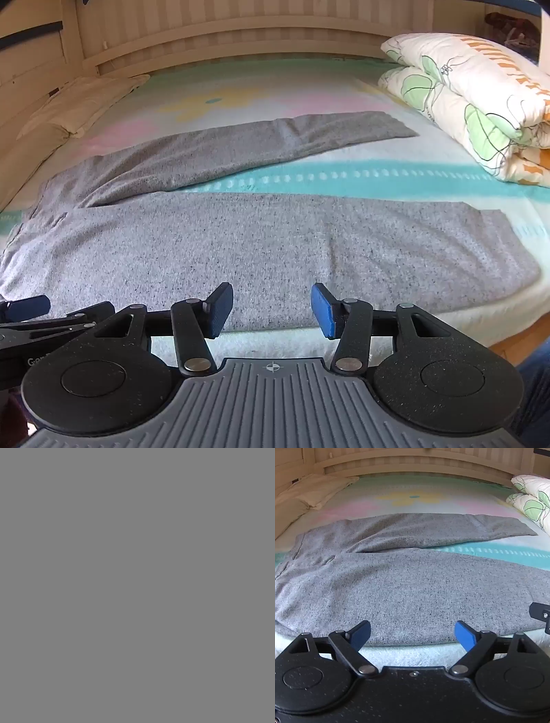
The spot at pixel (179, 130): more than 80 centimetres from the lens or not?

No.

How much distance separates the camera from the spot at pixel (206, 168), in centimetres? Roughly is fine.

39 centimetres.

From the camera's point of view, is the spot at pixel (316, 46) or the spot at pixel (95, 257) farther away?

The spot at pixel (316, 46).

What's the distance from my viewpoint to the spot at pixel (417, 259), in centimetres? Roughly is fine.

24 centimetres.

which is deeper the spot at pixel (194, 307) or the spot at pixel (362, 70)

The spot at pixel (362, 70).

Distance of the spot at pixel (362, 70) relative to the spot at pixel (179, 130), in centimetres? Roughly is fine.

90 centimetres.

